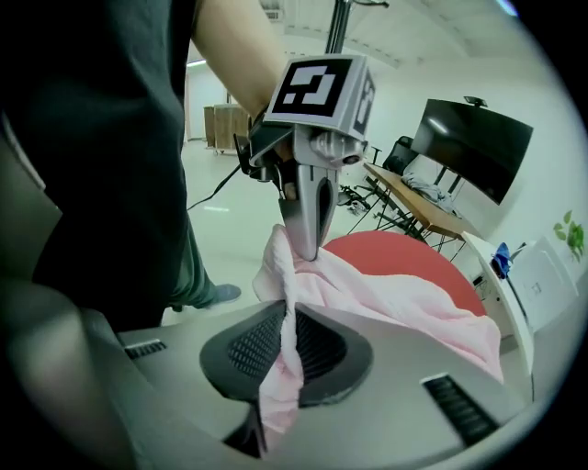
In this image, the depth of the spot at x=213, y=120 is roughly 1.97 meters.
In this image, the depth of the spot at x=236, y=127 is roughly 2.10 meters.
In this image, the depth of the spot at x=223, y=172 is roughly 2.13 meters.
In this image, the depth of the spot at x=229, y=116 is roughly 1.95 meters.
In this image, the depth of the spot at x=209, y=127 is roughly 2.05 meters.
